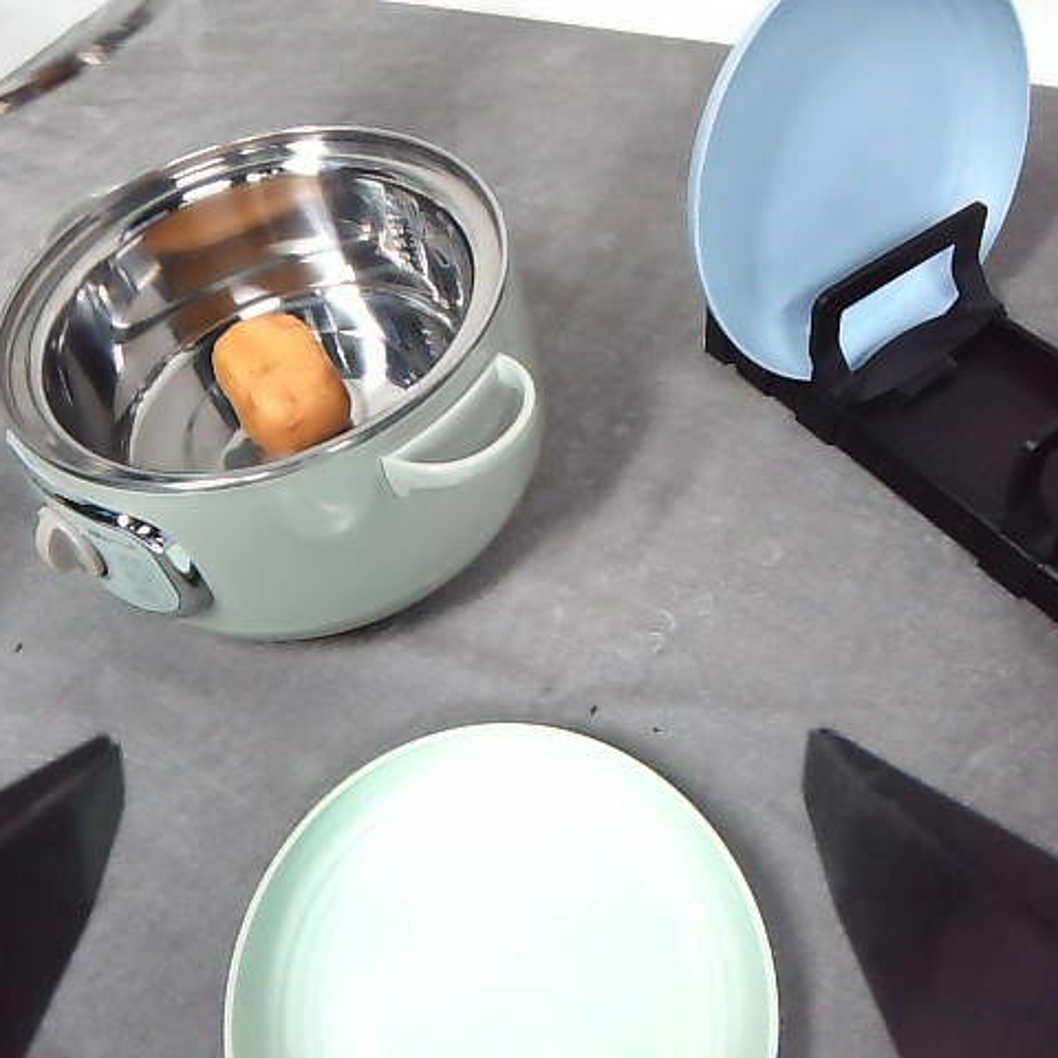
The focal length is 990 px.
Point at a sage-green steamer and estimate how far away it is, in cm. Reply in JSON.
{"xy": [292, 530], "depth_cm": 40.5}
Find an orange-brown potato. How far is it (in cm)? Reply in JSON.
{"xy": [285, 380], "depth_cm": 47.2}
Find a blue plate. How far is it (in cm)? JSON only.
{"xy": [854, 157], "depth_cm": 49.1}
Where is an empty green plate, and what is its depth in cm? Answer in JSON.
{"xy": [499, 904], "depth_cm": 39.6}
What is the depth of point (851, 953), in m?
0.10
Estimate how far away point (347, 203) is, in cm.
51.6
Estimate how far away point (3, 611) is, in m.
0.54
